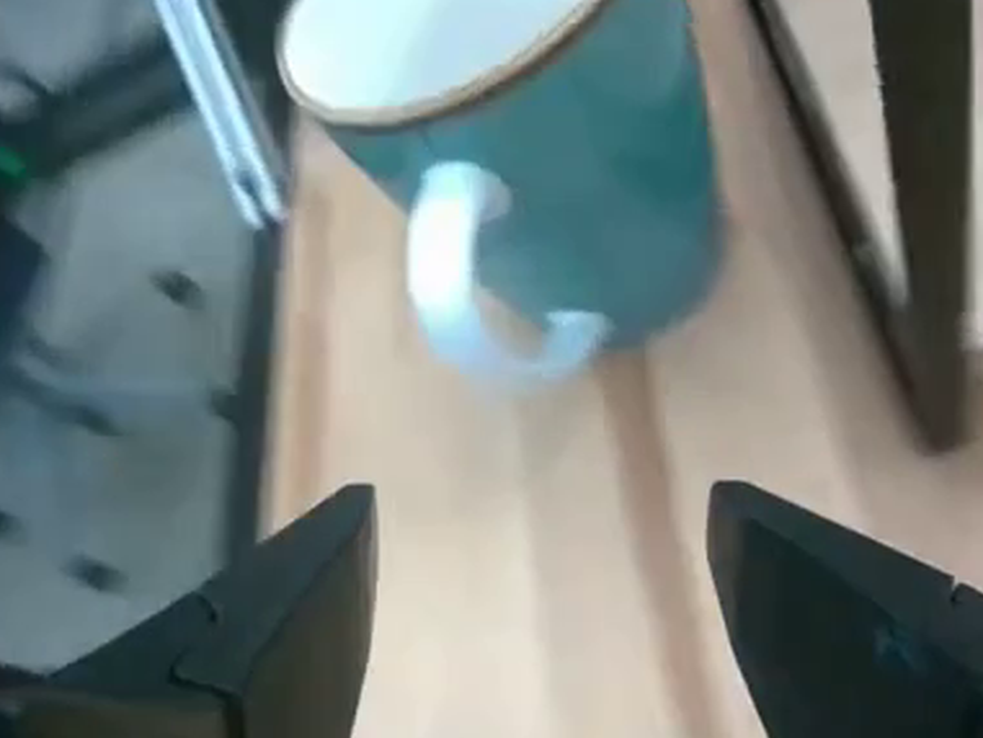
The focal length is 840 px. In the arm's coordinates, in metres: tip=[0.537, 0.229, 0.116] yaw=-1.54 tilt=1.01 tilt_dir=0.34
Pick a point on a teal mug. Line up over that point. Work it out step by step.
Teal mug: at (491, 65)
Spot straight below the gripper: (734, 695)
Offset right in the picture ≈ -0.006 m
Offset up in the picture ≈ 0.096 m
Picture right, in the arm's axes = (cos(yaw), sin(yaw)) = (cos(-1.54), sin(-1.54)) = (0.031, -1.000)
Picture up, in the arm's axes = (-sin(yaw), cos(yaw)) = (1.000, 0.031)
Move = offset right * picture right + offset up * picture up = -0.006 * (0.031, -1.000) + 0.096 * (1.000, 0.031) = (0.096, 0.009) m
New position = tip + move = (0.537, 0.229) + (0.096, 0.009) = (0.633, 0.238) m
Distance to move = sqrt(0.096^2 + 0.009^2) = 0.096 m
Already lined up (within 0.02 m)? 0.096 >= 0.02, so no
